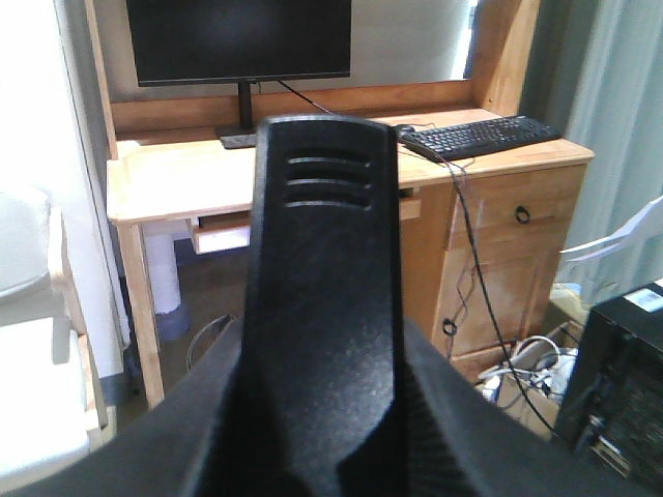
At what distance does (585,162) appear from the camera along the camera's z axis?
131.4cm

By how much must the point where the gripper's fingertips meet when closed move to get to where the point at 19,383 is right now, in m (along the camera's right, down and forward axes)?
(-0.544, 0.257, 0.811)

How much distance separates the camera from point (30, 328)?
1.05m

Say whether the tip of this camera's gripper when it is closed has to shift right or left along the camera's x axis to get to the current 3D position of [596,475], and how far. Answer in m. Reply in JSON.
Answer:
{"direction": "right", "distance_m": 0.034}

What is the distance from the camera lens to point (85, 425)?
2.883 ft

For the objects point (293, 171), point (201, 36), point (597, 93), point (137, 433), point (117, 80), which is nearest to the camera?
point (137, 433)

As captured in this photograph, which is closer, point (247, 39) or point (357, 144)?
point (357, 144)

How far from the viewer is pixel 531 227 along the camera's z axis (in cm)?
136.4

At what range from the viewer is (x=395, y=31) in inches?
81.40

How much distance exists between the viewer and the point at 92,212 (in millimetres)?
1214

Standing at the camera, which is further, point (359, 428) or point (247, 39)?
point (247, 39)

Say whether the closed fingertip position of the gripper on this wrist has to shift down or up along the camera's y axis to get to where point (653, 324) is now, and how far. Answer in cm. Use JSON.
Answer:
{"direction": "down", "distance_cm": 15.1}

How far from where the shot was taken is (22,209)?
42.02 inches

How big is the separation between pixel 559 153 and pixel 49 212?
1.22 metres

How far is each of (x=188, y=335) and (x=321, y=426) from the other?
1.75 metres

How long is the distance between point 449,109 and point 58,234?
1199 mm

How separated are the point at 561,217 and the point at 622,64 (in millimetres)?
612

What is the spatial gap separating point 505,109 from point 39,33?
125.5 cm

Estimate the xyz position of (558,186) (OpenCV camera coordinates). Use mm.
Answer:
(619, -100, 1328)

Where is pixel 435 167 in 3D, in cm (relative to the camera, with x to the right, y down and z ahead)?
(27.3, -13.7, 119.9)

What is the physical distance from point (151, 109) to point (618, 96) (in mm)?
1436

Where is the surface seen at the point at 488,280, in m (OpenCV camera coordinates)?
(0.463, 0.150, 1.403)

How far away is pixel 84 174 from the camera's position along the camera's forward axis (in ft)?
3.81

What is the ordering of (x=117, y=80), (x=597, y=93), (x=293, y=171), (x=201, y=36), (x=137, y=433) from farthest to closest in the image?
1. (x=597, y=93)
2. (x=117, y=80)
3. (x=201, y=36)
4. (x=293, y=171)
5. (x=137, y=433)

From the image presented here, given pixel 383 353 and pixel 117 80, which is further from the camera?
pixel 117 80

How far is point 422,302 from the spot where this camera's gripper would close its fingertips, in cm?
138.6

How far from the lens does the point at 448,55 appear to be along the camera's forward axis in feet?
7.26
